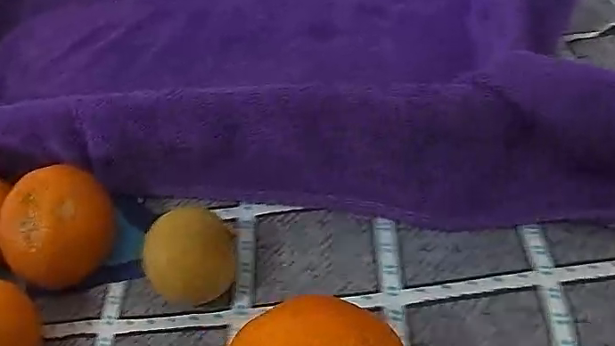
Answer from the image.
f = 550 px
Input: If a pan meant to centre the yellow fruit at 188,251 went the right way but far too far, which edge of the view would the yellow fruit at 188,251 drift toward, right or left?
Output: Right
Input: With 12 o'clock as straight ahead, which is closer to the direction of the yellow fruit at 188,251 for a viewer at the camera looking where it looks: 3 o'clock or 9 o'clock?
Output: 9 o'clock
